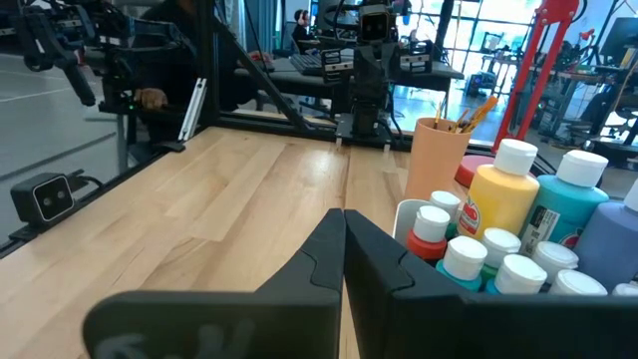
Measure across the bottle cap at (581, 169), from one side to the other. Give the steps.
Physical size ≈ 2.8 cm
Edge pixels: (575, 185), (588, 153)
Size in pixels = √((588 - 575)² + (185 - 153)²) = 35 px
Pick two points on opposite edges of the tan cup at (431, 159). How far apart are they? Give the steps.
Physical size ≈ 6.6 cm
Edge pixels: (411, 157), (459, 164)
Size in pixels = √((459 - 411)² + (164 - 157)²) = 49 px
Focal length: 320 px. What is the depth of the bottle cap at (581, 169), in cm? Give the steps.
Depth = focal length × physical size / size in pixels = 320 × 2.8 / 35 = 25.6 cm
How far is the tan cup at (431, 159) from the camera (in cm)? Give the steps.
Depth = focal length × physical size / size in pixels = 320 × 6.6 / 49 = 43.1 cm
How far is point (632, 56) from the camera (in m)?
3.437
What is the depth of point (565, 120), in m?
4.128
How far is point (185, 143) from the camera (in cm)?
65.1
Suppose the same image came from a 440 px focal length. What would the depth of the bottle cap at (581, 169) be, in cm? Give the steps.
Depth = focal length × physical size / size in pixels = 440 × 2.8 / 35 = 35.2 cm
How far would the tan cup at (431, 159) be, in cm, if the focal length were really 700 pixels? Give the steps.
Depth = focal length × physical size / size in pixels = 700 × 6.6 / 49 = 94.3 cm
